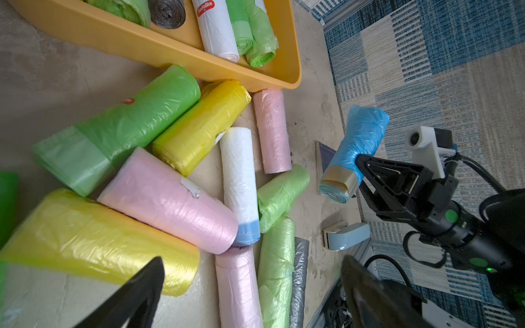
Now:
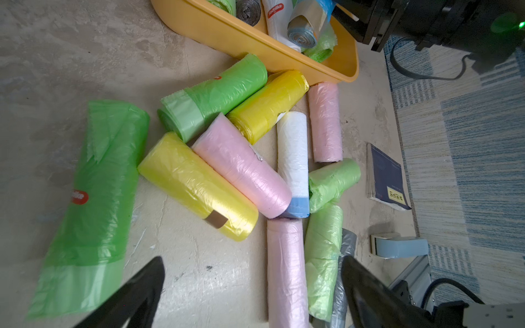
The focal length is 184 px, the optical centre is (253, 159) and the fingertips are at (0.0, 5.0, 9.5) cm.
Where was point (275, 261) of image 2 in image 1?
[225, 300]
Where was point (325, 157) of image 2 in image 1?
[274, 168]
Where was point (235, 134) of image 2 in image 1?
[159, 171]
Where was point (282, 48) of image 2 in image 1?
[213, 61]
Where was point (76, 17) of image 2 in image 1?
out of view
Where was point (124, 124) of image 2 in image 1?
out of view
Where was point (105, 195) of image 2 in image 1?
out of view
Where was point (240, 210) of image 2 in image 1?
[176, 259]
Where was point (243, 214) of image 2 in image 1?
[180, 263]
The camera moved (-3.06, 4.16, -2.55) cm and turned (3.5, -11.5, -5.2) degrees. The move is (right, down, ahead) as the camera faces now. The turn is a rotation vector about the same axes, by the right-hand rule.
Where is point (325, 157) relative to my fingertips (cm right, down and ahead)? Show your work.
Match in image 1: (274, 168)
Lens distortion: small
With the camera's turn undone = (274, 168) rotated by (-3.5, 11.5, 5.2) degrees = (312, 184)
Shift in y = 184 - 157 = 27 px
Pixels from centre = 184 - 159 = 25 px
Depth = (focal length * move down - pixels from centre * move ahead) / shift = (184 * 4.16 - 25 * (-2.55)) / 27 = (765.44 - (-63.75)) / 27 = 829.19 / 27 = 30.7 cm
Right of the camera = (x - centre x) * depth / focal length = (325 - 253) * 30.7 / 184 = 12.0 cm
Down from the camera = (y - centre y) * depth / focal length = (157 - 159) * 30.7 / 184 = -0.3 cm
Offset = (right, down, depth) - fingertips = (12.0, -0.3, 30.7) - (0.0, 5.0, 9.5) = (12.0, -5.3, 21.2) cm
Would the fingertips close on that exact spot? no
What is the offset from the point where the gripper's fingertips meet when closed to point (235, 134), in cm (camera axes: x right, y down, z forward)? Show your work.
Match in image 1: (159, 171)
Lens distortion: small
With the camera's turn undone = (159, 171) rotated by (-3.5, 11.5, 5.2) degrees = (200, 175)
Shift in y = 175 - 134 = 41 px
Pixels from centre = 175 - 159 = 16 px
Depth = (focal length * move down - pixels from centre * move ahead) / shift = (184 * 4.16 - 16 * (-2.55)) / 41 = (765.44 - (-40.8)) / 41 = 806.24 / 41 = 19.7 cm
Right of the camera: about -2.0 cm
Down from the camera: about -2.5 cm
Offset = (right, down, depth) - fingertips = (-2.0, -2.5, 19.7) - (0.0, 5.0, 9.5) = (-2.0, -7.5, 10.2) cm
Would the fingertips close on that exact spot? no
